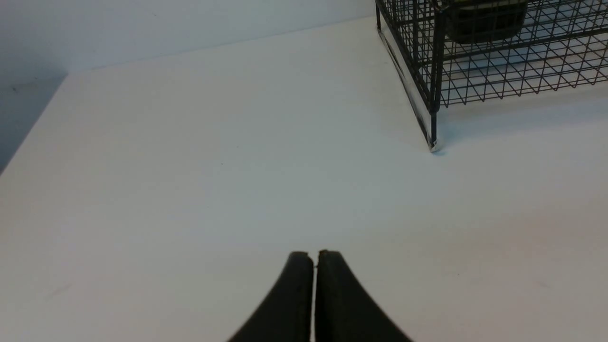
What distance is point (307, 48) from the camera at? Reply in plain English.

From where the picture was taken, point (307, 48) is about 550mm away.

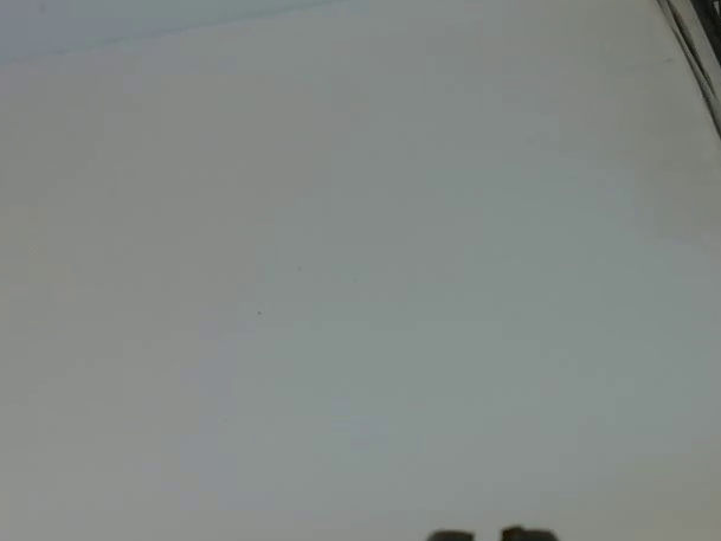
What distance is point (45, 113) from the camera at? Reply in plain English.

From where the picture was taken, point (45, 113) is about 570mm away.

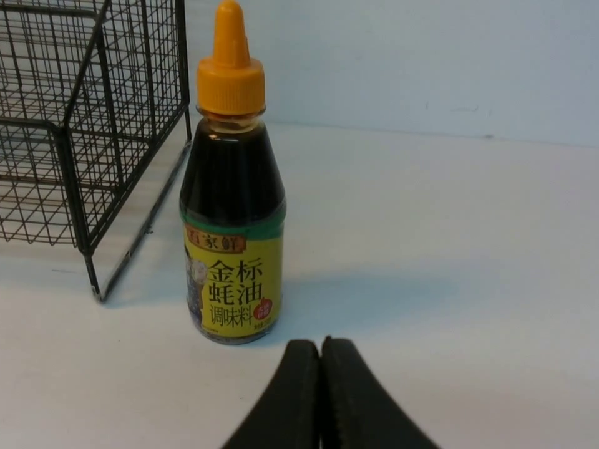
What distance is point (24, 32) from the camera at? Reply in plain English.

From where the picture was taken, point (24, 32) is about 554mm away.

